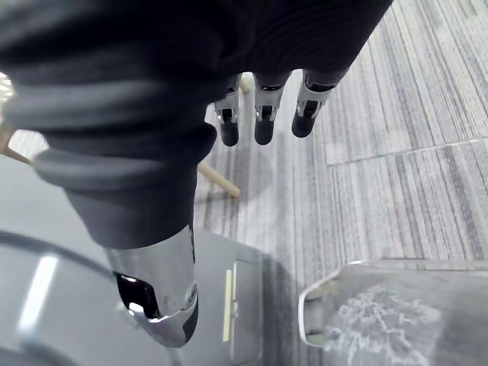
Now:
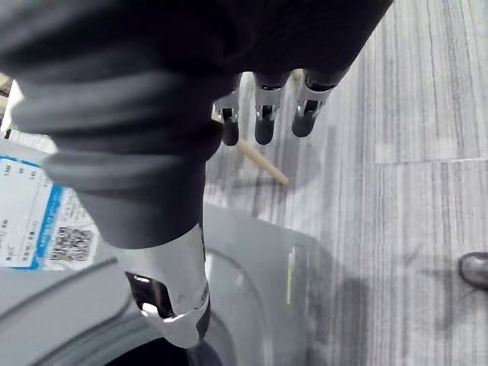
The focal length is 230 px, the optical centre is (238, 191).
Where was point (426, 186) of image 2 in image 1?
[383, 182]
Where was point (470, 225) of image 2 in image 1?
[439, 220]
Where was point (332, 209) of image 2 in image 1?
[287, 218]
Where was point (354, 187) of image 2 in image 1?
[309, 191]
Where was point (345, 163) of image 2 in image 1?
[297, 168]
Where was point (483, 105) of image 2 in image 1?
[429, 94]
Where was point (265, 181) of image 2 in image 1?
[216, 196]
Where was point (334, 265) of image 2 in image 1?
[293, 287]
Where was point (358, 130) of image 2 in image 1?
hidden
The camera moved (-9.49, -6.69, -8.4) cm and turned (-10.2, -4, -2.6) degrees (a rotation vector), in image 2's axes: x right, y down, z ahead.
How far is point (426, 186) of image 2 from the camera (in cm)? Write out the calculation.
Match in image 1: (383, 182)
Lens distortion: small
Without the rotation = (383, 182) rotated by (10.2, 4, 2.6) degrees = (411, 146)
Shift in y = 146 - 186 = -40 px
Pixels from centre = 146 - 191 = -45 px
Depth = (focal length * move down - pixels from centre * move ahead) / shift = (230 * (-6.69) - (-45) * (-8.4)) / (-40) = (-1538.7 - 378) / (-40) = -1916.7 / (-40) = 47.9 cm
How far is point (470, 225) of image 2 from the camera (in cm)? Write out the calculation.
Match in image 1: (439, 220)
Lens distortion: small
Without the rotation = (439, 220) rotated by (10.2, 4, 2.6) degrees = (466, 189)
Shift in y = 189 - 225 = -36 px
Pixels from centre = 189 - 191 = -2 px
Depth = (focal length * move down - pixels from centre * move ahead) / shift = (230 * (-6.69) - (-2) * (-8.4)) / (-36) = (-1538.7 - 16.8) / (-36) = -1555.5 / (-36) = 43.2 cm
